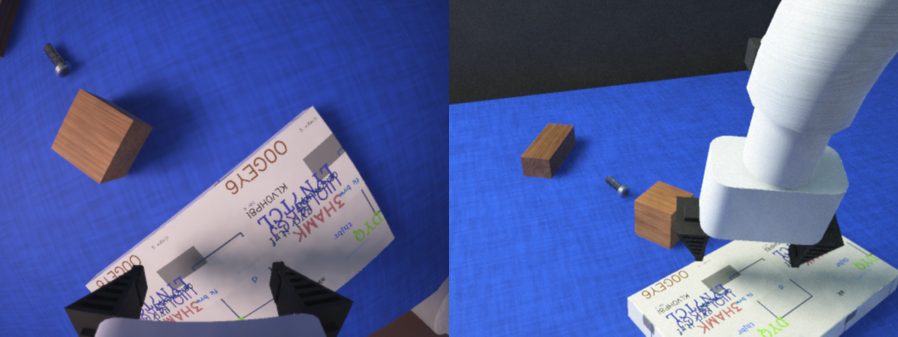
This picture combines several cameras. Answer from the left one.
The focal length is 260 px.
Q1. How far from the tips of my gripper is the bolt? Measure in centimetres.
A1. 20.4 centimetres

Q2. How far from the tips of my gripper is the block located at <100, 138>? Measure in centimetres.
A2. 11.2 centimetres

